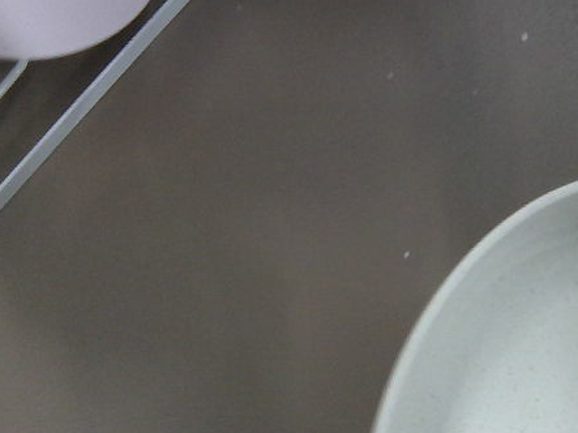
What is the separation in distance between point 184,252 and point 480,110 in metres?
0.132

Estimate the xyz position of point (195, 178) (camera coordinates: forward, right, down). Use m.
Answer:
(0.240, -0.037, -0.015)

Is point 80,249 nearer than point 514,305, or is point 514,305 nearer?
point 514,305

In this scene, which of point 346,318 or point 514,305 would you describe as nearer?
point 514,305

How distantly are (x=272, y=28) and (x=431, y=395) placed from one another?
0.154 meters

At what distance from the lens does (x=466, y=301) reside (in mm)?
184

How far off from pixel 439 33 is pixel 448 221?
0.078m

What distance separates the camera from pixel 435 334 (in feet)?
0.597

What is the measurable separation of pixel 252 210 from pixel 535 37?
138mm

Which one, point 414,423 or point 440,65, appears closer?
point 414,423

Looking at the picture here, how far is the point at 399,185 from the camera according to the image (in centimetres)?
24.2

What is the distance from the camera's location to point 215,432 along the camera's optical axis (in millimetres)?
231

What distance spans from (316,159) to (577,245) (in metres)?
0.101

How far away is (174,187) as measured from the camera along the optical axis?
0.785 ft

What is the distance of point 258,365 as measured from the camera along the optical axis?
0.234 metres

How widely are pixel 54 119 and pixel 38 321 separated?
0.253ft

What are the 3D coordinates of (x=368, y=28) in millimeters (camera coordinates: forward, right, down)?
(247, 33, -77)

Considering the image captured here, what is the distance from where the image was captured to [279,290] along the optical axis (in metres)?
0.237

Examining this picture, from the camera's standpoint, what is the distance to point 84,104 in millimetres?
240

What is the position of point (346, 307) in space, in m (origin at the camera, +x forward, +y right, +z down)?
(0.237, 0.023, 0.036)

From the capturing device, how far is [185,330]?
234 mm
